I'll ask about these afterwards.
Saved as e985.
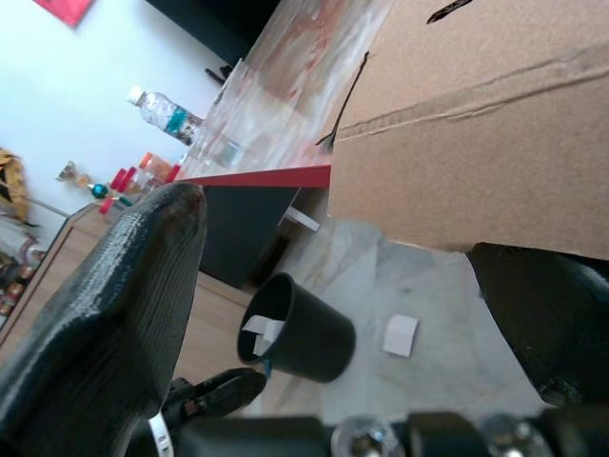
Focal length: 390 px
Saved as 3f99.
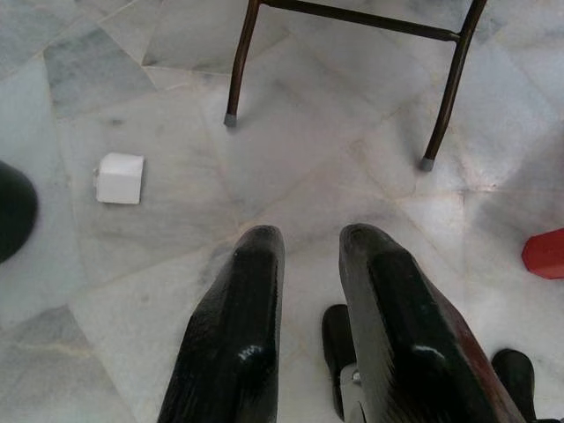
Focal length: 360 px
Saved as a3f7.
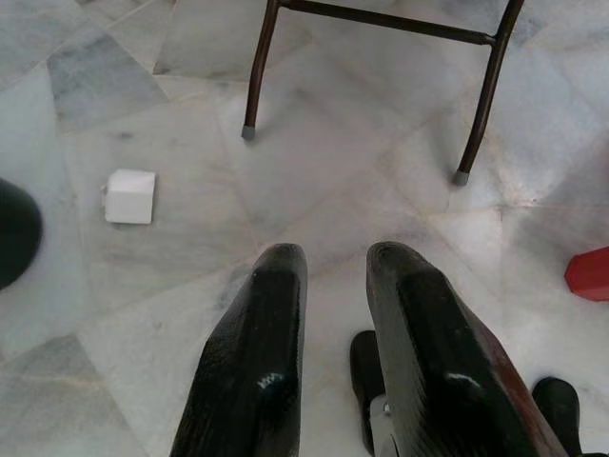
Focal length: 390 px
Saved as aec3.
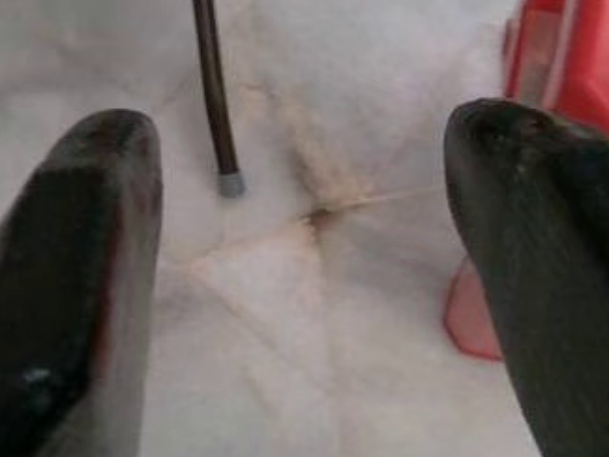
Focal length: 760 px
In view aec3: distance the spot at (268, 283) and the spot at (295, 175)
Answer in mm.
110
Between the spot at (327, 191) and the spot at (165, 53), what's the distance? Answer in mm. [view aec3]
245
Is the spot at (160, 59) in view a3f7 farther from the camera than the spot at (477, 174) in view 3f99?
Yes
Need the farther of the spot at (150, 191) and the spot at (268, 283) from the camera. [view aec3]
spot at (268, 283)
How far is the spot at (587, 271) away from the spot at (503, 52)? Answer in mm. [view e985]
44
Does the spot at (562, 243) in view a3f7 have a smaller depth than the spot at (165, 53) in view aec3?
Yes
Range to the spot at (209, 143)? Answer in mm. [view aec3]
787
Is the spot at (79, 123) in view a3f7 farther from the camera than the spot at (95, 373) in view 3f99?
Yes
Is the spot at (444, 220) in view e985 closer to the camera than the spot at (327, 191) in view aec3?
Yes
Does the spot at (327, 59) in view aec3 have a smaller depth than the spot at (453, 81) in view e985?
No
